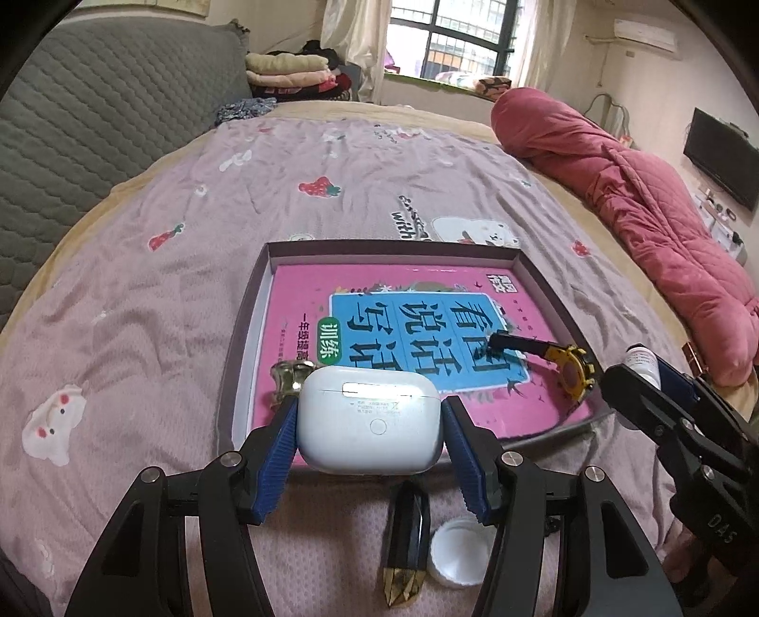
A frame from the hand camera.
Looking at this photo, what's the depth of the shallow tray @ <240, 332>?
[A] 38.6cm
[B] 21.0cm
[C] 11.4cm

[B] 21.0cm

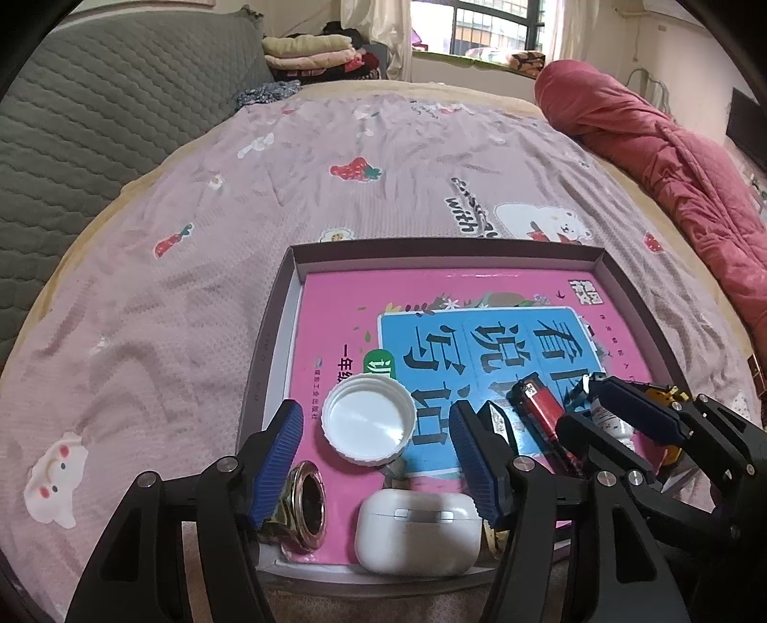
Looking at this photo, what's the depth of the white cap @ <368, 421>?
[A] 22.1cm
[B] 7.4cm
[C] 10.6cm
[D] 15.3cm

[D] 15.3cm

